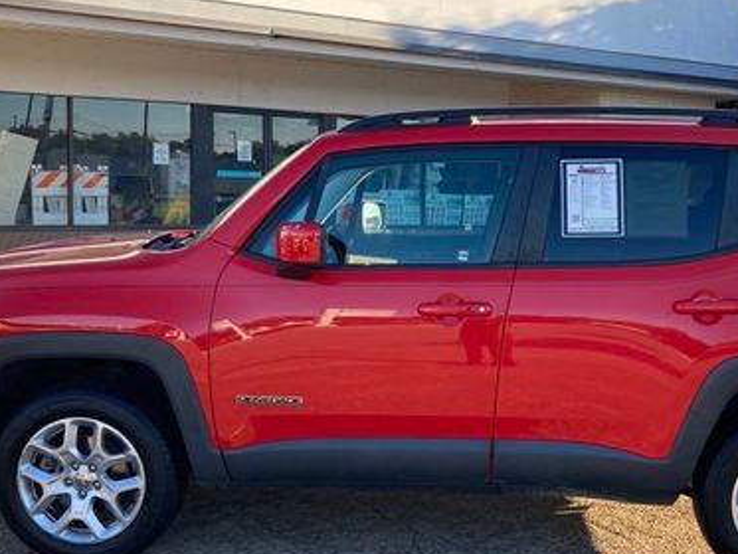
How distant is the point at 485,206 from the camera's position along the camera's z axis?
13.1ft

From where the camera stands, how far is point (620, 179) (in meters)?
3.92

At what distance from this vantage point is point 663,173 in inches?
153

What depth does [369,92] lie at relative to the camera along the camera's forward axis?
15319 millimetres

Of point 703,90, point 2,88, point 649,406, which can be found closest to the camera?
point 649,406

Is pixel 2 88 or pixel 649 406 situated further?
pixel 2 88

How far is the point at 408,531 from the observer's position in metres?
4.46

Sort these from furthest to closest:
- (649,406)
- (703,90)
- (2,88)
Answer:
(703,90) > (2,88) > (649,406)

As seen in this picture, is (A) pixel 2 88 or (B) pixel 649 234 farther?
(A) pixel 2 88

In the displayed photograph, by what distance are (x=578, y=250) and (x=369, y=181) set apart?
0.92m

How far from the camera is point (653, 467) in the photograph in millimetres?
3774

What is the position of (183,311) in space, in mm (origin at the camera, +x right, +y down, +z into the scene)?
(-749, 141, 3996)

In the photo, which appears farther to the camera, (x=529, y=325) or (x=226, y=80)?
(x=226, y=80)

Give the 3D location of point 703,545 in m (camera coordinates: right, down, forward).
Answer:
(1.52, 1.22, 4.29)

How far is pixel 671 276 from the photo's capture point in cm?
376

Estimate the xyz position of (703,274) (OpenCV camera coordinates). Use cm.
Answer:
(132, -1, 375)

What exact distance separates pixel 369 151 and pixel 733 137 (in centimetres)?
150

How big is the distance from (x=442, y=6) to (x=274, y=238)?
36.1ft

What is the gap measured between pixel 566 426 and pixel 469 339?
522 millimetres

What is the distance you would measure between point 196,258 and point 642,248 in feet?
5.95

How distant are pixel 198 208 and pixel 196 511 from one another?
998 centimetres

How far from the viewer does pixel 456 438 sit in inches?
153

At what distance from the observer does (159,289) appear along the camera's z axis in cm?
402
